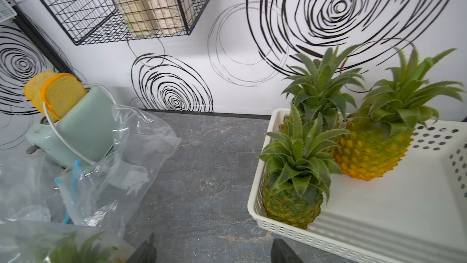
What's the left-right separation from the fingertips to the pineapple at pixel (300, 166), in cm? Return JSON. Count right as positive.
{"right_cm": 10.5}
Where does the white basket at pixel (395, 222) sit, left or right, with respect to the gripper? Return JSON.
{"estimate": "right"}
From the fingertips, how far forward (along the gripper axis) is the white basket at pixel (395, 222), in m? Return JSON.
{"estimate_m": 0.160}
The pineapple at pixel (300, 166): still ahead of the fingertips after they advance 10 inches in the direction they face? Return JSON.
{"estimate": false}
